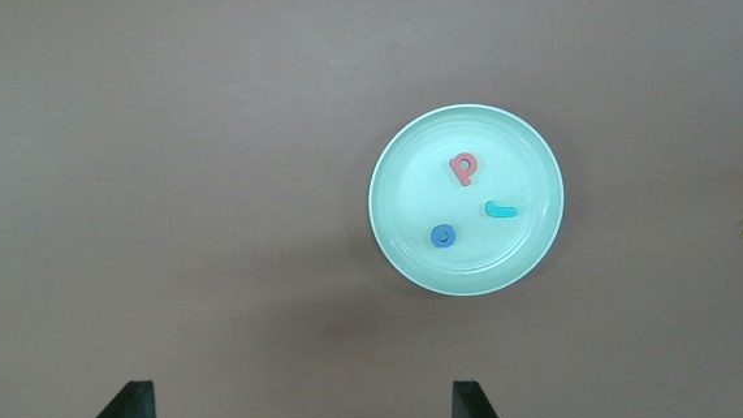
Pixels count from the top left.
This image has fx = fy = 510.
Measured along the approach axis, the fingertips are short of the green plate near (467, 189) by 373 millimetres.
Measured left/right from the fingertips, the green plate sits 147 millimetres to the right.
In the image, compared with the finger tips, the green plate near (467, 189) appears higher.
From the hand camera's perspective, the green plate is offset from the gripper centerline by 42 millimetres up.
